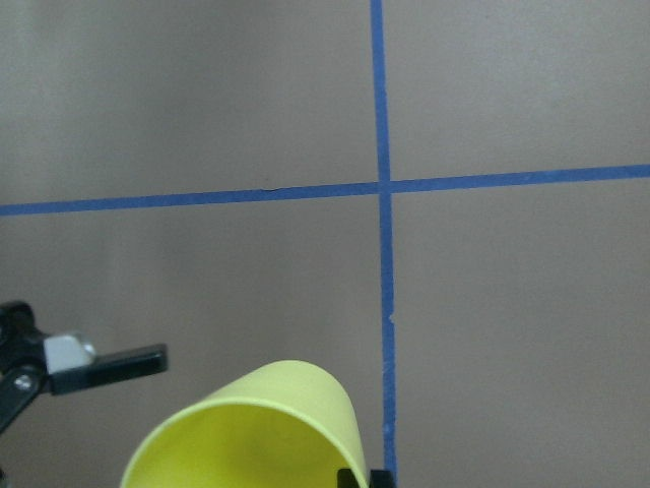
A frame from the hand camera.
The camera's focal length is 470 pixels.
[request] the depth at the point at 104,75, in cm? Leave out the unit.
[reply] 43.5
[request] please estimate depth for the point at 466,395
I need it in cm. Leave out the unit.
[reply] 34.7
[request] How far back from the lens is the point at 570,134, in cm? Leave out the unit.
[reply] 36.2
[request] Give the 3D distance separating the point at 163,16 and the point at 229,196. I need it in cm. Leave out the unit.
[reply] 18.7
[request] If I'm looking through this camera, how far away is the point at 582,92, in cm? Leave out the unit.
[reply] 36.5
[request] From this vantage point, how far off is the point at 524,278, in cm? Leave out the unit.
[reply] 35.3
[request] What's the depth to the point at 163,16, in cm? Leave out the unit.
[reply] 43.3
